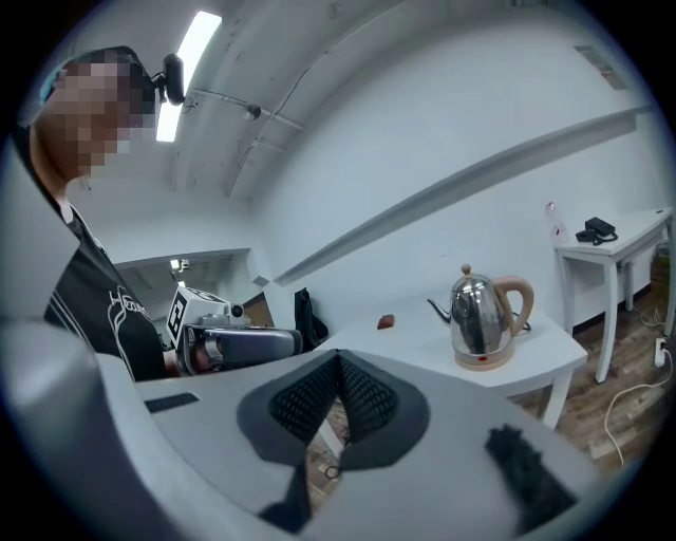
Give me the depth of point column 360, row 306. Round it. 5 feet
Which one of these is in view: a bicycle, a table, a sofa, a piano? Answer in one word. Table
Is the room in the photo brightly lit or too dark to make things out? The room is brightly lit, and things are easy to make out.
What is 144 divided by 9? It is 16
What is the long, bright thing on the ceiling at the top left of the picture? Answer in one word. Light
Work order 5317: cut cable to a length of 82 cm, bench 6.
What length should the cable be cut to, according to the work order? 82 cm
